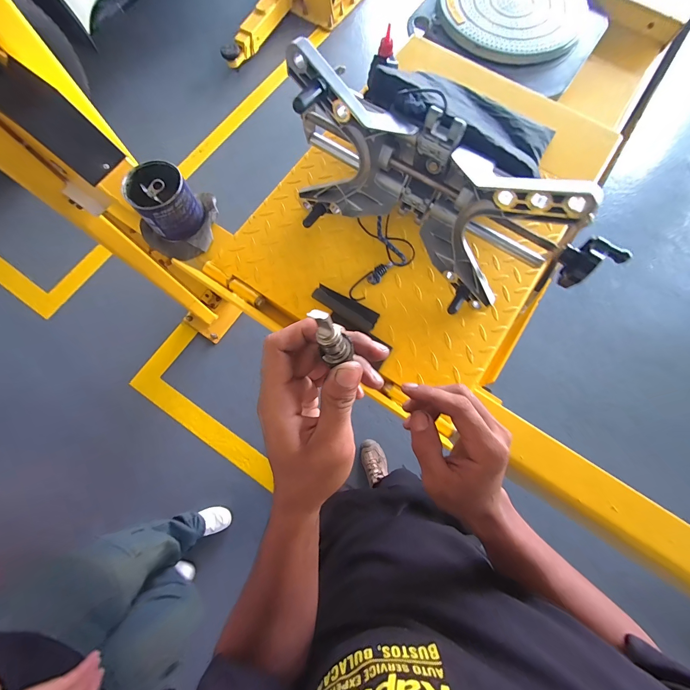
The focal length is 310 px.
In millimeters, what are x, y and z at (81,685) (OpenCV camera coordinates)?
(-414, 534, 493)

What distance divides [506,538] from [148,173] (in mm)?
725

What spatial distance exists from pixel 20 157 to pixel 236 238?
18.92 inches

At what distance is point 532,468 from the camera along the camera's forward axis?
51.1 cm

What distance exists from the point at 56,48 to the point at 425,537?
2.461 m

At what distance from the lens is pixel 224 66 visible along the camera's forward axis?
6.223 ft

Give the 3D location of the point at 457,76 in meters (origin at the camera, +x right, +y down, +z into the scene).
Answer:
(0.246, -0.587, 0.687)

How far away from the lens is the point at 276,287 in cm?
54.2

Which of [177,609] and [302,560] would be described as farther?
[177,609]

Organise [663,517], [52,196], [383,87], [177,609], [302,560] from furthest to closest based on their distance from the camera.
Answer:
[177,609] > [52,196] > [663,517] > [383,87] > [302,560]

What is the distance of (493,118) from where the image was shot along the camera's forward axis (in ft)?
1.979

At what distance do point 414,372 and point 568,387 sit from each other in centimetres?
151.3

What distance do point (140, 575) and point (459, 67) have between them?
145.9 centimetres

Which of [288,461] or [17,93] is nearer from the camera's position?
[288,461]

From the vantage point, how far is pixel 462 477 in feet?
0.870

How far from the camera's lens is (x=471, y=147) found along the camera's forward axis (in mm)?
401

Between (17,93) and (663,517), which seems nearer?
(663,517)

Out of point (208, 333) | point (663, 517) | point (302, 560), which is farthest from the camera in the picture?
point (208, 333)

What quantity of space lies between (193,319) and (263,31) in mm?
1791

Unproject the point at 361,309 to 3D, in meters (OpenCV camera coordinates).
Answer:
(0.027, -0.057, 0.510)

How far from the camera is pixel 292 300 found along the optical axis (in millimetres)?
535

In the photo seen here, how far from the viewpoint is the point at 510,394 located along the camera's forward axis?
65.02 inches

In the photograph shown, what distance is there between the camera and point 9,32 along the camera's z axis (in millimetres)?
530
